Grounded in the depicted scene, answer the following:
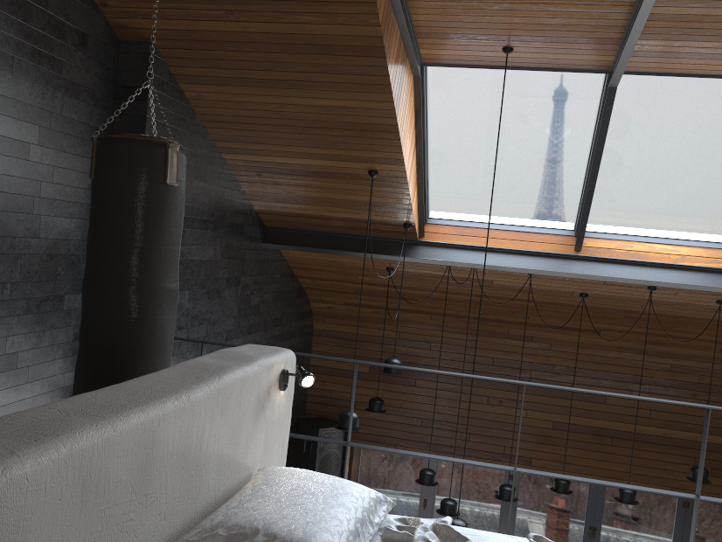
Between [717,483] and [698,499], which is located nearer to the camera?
[698,499]

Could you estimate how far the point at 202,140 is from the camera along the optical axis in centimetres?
536

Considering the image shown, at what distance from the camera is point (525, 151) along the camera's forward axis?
239 inches

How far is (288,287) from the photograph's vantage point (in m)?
7.87

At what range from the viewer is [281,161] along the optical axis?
5.69 metres

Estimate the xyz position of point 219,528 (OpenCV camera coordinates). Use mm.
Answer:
(-373, 681, 2020)

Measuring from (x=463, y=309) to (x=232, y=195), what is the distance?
3205mm

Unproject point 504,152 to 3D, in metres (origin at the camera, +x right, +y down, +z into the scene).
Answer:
(1.12, -0.92, 6.10)

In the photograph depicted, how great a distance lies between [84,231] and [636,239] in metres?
4.36

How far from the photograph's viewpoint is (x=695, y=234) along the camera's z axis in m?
6.39

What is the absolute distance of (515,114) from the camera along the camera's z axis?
5801 mm

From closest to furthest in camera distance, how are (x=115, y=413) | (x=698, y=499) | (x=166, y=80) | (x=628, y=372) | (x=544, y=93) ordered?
(x=115, y=413) → (x=698, y=499) → (x=166, y=80) → (x=544, y=93) → (x=628, y=372)

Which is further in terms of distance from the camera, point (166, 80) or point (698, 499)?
point (166, 80)

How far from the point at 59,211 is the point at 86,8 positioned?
111 centimetres

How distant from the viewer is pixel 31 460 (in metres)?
1.41

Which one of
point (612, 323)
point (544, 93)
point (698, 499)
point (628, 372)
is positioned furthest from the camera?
point (628, 372)

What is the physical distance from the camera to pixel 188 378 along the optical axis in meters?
2.30

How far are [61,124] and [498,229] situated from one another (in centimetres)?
382

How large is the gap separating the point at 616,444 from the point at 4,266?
272 inches

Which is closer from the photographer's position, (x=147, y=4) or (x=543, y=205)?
(x=147, y=4)

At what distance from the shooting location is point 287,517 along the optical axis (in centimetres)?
211

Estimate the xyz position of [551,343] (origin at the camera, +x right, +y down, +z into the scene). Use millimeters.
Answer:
(2081, 799, 8542)

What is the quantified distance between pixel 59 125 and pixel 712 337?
6511 mm
